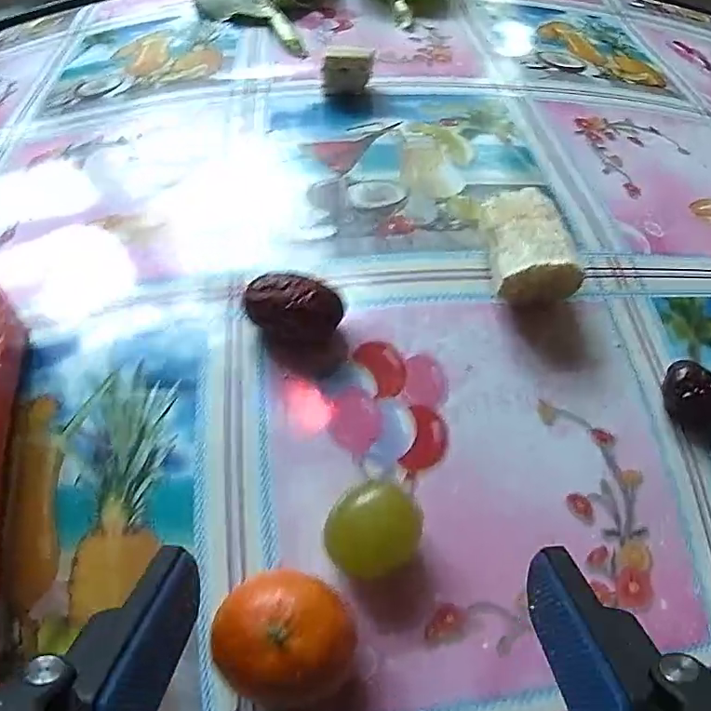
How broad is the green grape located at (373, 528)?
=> 2.5 centimetres
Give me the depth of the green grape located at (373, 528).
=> 13.4 centimetres
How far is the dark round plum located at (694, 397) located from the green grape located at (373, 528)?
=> 11.3 centimetres
